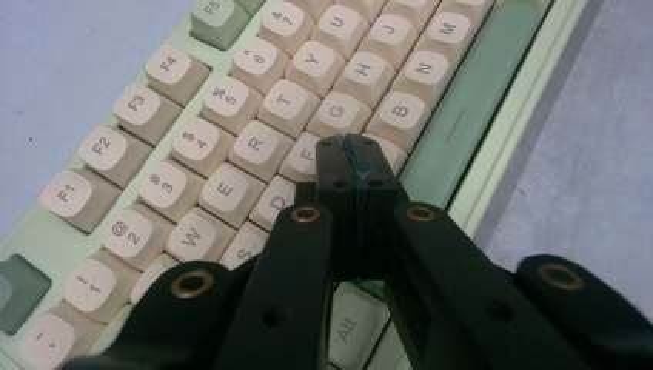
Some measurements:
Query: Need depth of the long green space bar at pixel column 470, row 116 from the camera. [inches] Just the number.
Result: 4.3
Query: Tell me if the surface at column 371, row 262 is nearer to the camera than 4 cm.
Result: no
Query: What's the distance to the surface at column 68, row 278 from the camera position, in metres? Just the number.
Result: 0.104
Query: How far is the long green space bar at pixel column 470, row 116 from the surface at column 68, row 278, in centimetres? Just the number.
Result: 13.9
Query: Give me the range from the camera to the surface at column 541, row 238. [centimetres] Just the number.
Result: 12.1
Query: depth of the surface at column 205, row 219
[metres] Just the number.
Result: 0.109
